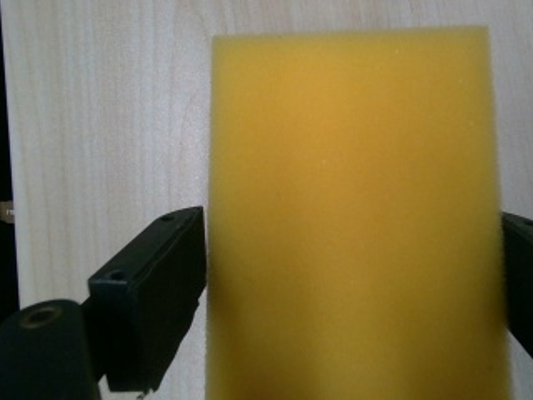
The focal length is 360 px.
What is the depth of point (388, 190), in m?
0.074
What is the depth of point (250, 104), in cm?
7.7
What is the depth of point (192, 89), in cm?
12.7
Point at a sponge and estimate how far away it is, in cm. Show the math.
Pixel: (357, 217)
Edge pixels: (210, 213), (498, 213)
Size in the image = 498 - 210 = 288 px
Real size ≈ 6.1 cm
Distance from the camera = focal length · real size / size in the image = 360 · 6.1 / 288 = 7.6 cm
